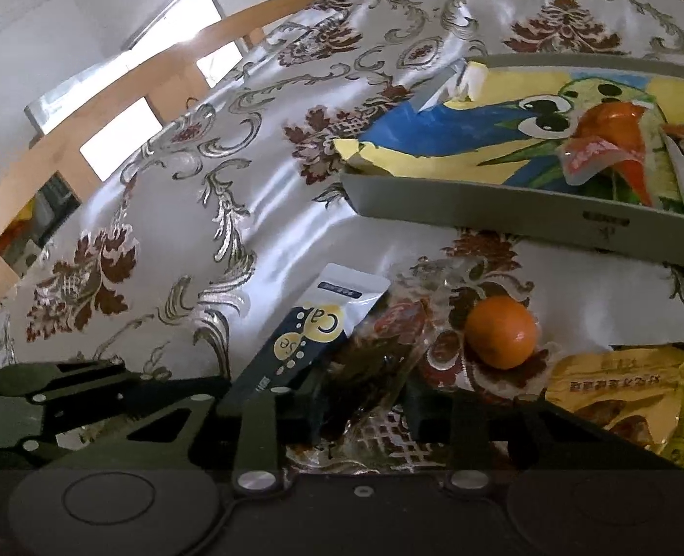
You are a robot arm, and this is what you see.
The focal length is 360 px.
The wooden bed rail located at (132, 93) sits 45.3 centimeters from the camera.
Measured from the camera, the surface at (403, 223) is 23.3 centimeters away.
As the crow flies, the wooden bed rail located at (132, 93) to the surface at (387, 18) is 42.2 centimeters.
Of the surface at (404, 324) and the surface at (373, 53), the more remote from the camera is the surface at (373, 53).
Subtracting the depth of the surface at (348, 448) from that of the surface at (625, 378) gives -3.7 centimeters.
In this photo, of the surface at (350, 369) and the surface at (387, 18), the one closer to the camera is the surface at (350, 369).
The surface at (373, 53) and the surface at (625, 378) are 50.6 centimeters apart.
